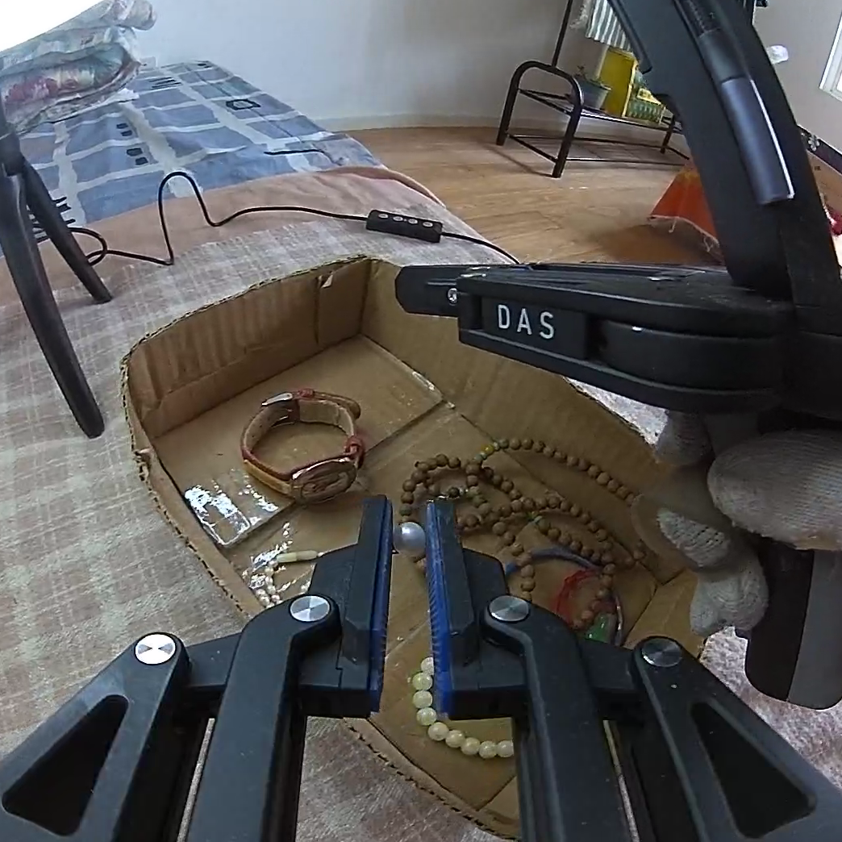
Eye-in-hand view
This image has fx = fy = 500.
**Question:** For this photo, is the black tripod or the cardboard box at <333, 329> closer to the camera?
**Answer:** black tripod

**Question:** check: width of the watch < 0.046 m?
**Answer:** no

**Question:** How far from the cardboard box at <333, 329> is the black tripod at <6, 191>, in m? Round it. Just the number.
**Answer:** 0.22

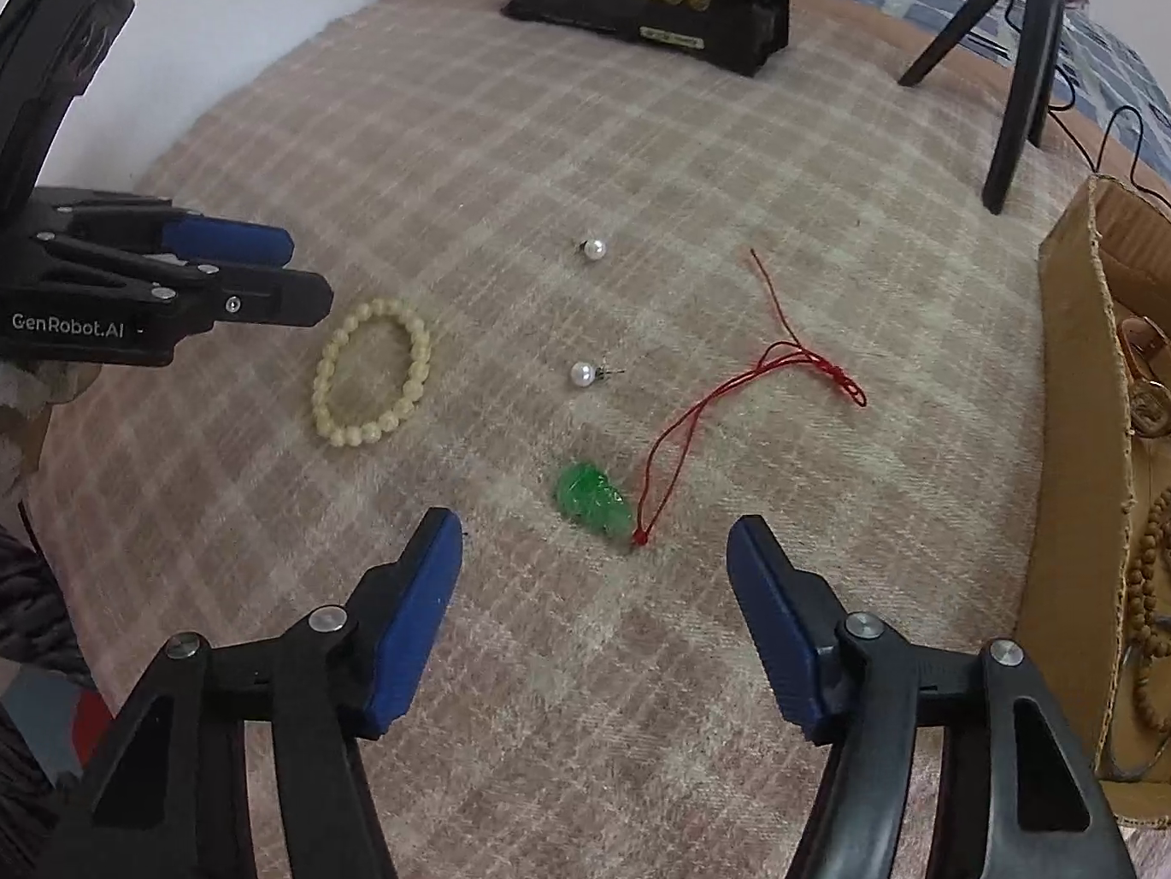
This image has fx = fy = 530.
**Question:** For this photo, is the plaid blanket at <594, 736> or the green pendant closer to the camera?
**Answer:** plaid blanket

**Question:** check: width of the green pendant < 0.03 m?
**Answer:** yes

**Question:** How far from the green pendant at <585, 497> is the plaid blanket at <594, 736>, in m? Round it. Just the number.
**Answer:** 0.08

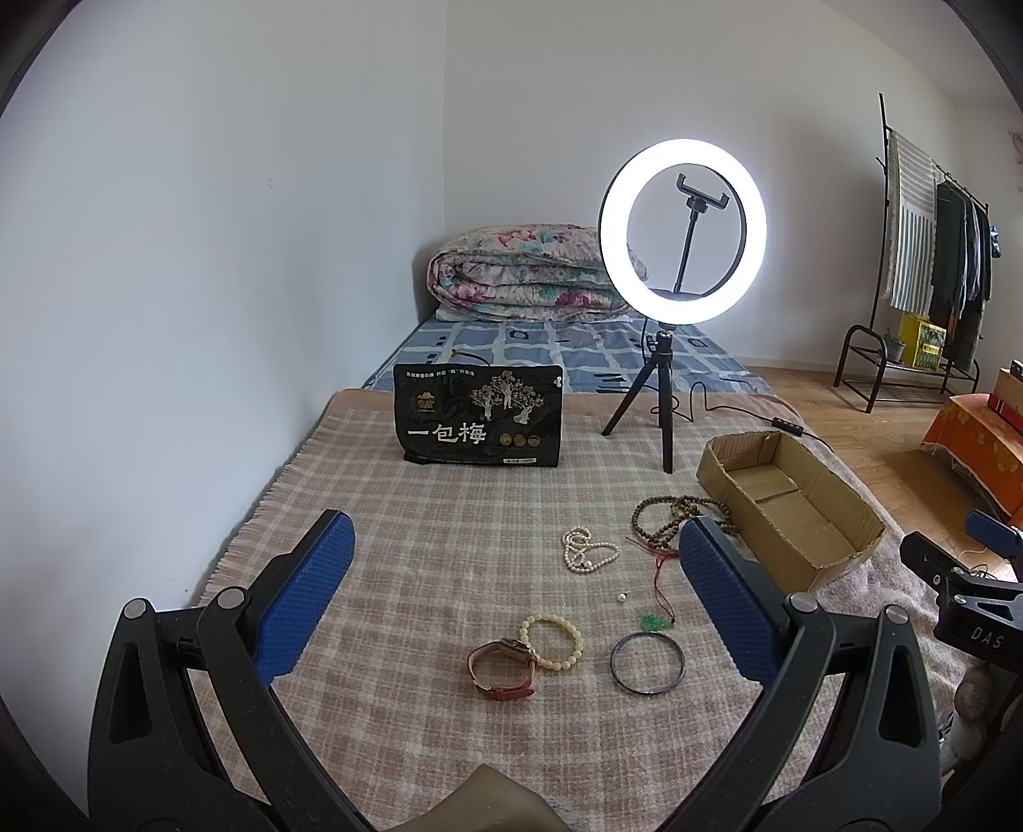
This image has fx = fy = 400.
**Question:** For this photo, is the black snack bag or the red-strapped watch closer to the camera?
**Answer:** red-strapped watch

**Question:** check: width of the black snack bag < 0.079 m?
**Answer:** no

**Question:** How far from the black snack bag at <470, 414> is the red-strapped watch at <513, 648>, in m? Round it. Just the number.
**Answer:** 0.33

